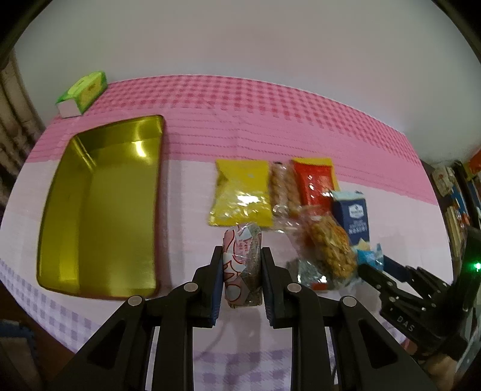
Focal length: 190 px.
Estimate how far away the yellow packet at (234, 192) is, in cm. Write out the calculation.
True size ≈ 6.5 cm
Edges: (215, 192), (269, 193)
Size in the image = √((269 - 215)² + (193 - 192)²) = 54 px
Depth = focal length · true size / size in the image = 190 · 6.5 / 54 = 22.9 cm
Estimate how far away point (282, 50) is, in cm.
32.4
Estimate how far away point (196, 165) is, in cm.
25.3
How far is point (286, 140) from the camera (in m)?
0.302
